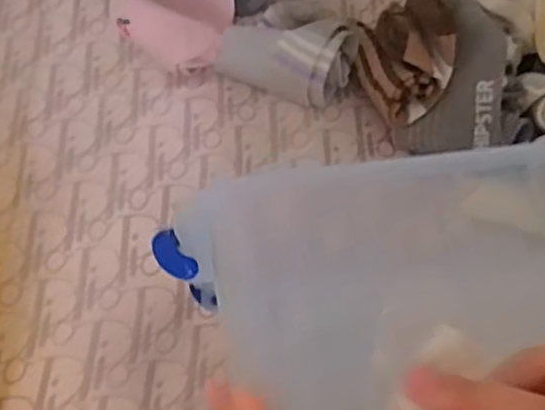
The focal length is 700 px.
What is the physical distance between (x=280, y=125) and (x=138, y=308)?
166 mm

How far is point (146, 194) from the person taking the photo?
0.496 m

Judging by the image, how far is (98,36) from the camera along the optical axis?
1.811 ft

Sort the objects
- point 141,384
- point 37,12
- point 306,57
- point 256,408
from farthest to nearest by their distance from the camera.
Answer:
point 37,12, point 306,57, point 141,384, point 256,408

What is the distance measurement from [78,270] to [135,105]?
0.432ft

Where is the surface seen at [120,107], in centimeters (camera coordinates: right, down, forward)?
(-11.3, -7.3, 52.4)

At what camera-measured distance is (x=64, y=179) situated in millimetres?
499

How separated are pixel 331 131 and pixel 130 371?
0.216m

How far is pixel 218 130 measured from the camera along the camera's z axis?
0.516m

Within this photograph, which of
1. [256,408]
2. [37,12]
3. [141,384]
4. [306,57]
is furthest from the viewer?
[37,12]

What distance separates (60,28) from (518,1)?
34.9 cm

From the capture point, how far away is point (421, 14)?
465mm

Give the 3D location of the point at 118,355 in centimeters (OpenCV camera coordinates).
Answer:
(-9.6, 9.4, 44.6)

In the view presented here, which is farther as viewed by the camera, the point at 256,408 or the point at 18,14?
the point at 18,14

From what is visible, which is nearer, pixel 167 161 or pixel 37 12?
pixel 167 161

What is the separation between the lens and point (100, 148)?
0.511 metres

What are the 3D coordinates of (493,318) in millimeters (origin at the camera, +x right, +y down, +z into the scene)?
(138, 70, 437)

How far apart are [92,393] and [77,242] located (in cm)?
10.4

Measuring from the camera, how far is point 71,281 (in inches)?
18.45

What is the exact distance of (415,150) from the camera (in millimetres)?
502

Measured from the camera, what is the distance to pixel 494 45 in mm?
460

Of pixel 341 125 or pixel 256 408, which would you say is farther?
pixel 341 125

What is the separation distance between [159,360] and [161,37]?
0.758ft
